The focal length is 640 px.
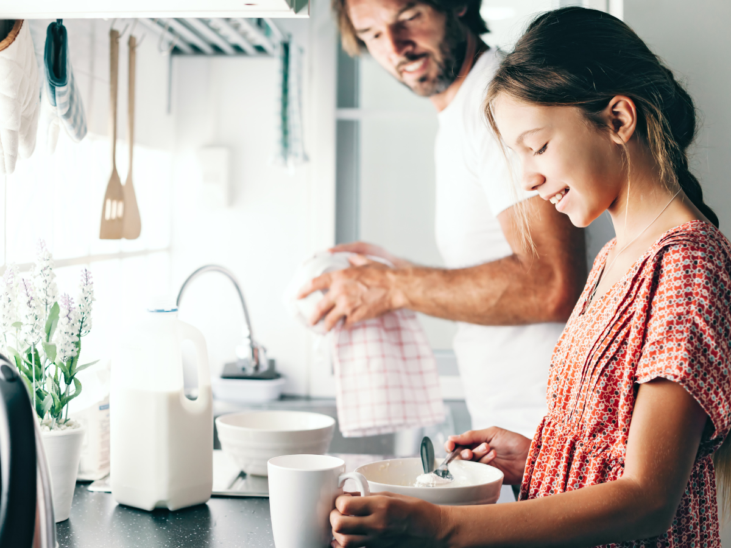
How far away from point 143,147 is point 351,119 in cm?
69

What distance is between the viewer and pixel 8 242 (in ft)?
3.66

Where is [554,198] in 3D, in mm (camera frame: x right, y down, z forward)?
(218, -87, 739)

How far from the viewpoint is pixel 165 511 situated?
87 cm

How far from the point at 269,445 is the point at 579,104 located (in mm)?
637

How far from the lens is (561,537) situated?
577mm

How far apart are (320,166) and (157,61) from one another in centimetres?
62

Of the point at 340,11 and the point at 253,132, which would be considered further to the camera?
the point at 253,132

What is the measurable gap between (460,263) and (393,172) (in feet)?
3.07

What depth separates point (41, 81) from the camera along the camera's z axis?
3.53 ft

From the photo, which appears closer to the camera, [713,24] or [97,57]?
[713,24]

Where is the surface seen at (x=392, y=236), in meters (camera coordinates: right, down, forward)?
(0.10, -0.13, 2.27)

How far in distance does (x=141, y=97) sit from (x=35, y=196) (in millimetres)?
761

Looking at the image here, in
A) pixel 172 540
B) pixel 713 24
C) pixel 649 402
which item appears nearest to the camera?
pixel 649 402

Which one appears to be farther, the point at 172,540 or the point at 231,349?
the point at 231,349

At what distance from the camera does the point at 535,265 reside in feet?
3.79

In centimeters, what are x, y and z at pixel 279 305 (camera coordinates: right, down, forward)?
(-30, 11, 220)

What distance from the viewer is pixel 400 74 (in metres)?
1.41

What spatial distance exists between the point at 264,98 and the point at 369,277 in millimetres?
1130

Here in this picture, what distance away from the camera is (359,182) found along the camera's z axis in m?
2.25

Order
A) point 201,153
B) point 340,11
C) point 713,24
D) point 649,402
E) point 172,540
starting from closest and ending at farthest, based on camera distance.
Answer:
point 649,402 < point 172,540 < point 713,24 < point 340,11 < point 201,153

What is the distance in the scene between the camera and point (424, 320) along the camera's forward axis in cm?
228

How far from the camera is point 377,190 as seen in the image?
2.25 metres
